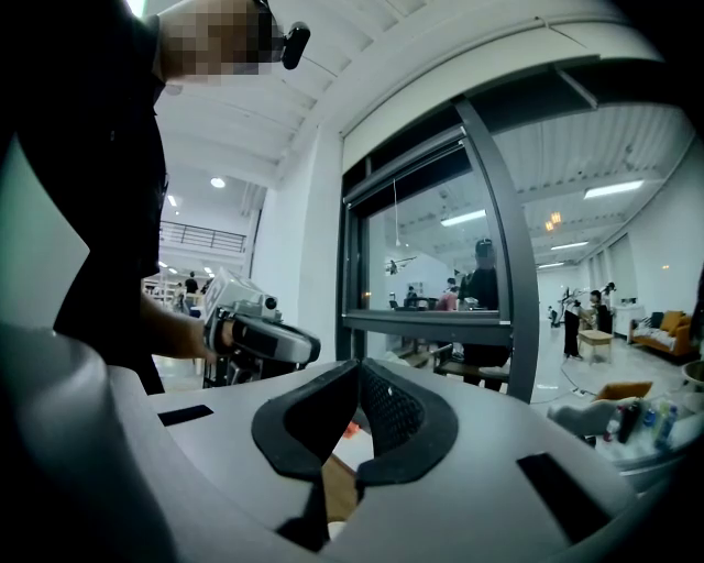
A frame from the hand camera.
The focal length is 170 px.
Please tell me the depth of point column 491, row 283 as seen from the camera.
Answer:
54.4 centimetres
Please report the distance between the lens and point column 234, row 169.
Answer:
156.9 centimetres
If I'm looking through this camera, how far away is point column 267, row 185?
Answer:
192.0 centimetres
